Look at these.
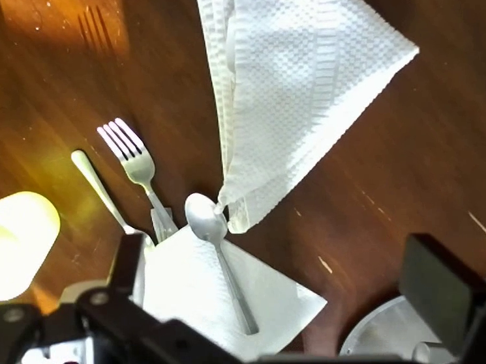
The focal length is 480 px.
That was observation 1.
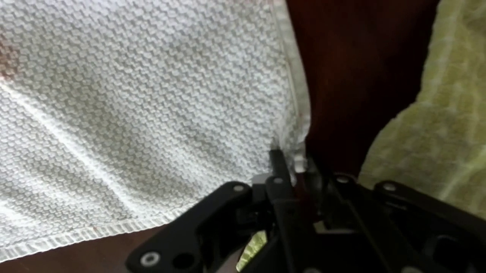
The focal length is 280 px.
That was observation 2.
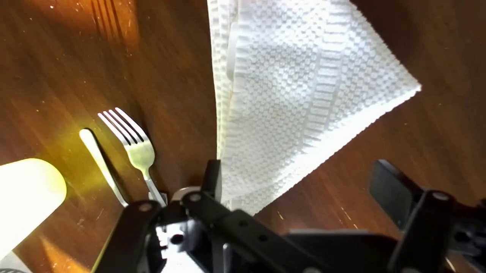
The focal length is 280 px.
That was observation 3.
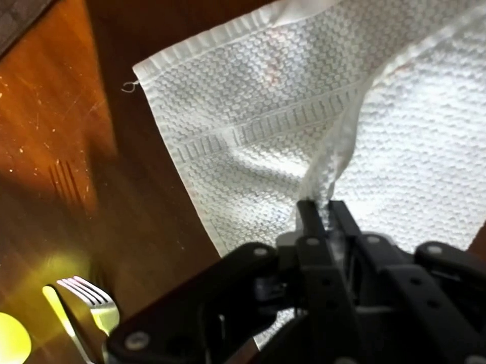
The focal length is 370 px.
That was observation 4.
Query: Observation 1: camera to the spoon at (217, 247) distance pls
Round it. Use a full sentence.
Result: Along the camera's viewing axis, the spoon at (217, 247) is 17 inches out.
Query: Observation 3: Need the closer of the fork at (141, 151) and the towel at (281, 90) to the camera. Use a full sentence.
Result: For the fork at (141, 151) versus the towel at (281, 90), closer to the camera is the towel.
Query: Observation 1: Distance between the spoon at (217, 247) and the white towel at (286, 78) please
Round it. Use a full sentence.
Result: Measured in 3D, the distance from the spoon at (217, 247) to the white towel at (286, 78) is 7 inches.
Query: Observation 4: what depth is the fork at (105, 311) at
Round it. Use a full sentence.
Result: Judging by eye, the fork at (105, 311) is 13 inches from the camera.
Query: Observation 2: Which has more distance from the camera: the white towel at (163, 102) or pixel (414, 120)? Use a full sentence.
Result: Between pixel (414, 120) and the white towel at (163, 102), the greater distance from the camera belongs to the white towel at (163, 102).
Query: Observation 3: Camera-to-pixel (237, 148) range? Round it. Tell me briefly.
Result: The distance from the camera to pixel (237, 148) is 8 inches.
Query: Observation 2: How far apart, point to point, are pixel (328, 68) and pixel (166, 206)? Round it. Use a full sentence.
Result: Taking depth into account, pixel (328, 68) and pixel (166, 206) are 5 inches apart.
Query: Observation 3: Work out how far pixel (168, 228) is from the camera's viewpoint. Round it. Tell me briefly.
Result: Pixel (168, 228) lies at roughly 4 inches from the camera.
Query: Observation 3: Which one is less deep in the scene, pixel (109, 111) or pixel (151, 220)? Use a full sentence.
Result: From the camera's viewpoint, the closer of pixel (109, 111) and pixel (151, 220) is pixel (151, 220).
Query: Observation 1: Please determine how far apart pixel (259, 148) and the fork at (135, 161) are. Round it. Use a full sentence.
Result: The Euclidean distance from pixel (259, 148) to the fork at (135, 161) measures 5 inches.
